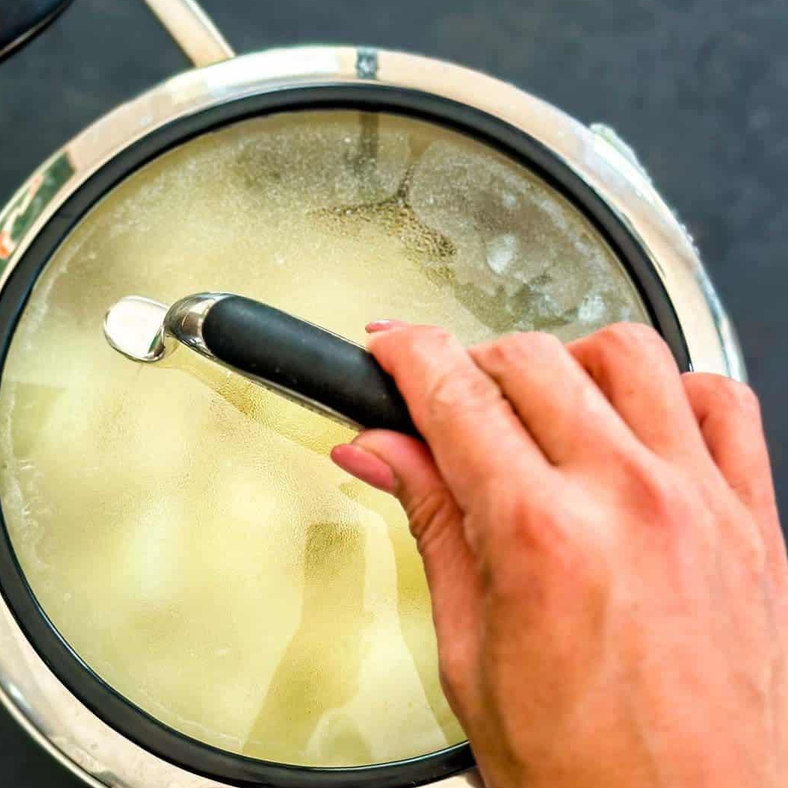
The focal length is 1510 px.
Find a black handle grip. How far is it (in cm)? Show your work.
Pixel: (304, 361)
Edges: (208, 313), (416, 429)
Size in pixels = sqrt((416 - 208)^2 + (429 - 313)^2) = 238 px
Real size: about 6.4 cm
Depth = focal length * real size / size in pixels = 1510 * 6.4 / 238 = 40.6 cm
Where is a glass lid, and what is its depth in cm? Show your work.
Pixel: (242, 466)
Edges: (155, 718), (387, 113)
Size in pixels = sqrt((387 - 155)^2 + (718 - 113)^2) = 648 px
Real size: about 19.9 cm
Depth = focal length * real size / size in pixels = 1510 * 19.9 / 648 = 46.4 cm
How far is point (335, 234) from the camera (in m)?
0.484
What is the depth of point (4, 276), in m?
0.468
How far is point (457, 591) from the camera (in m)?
0.396
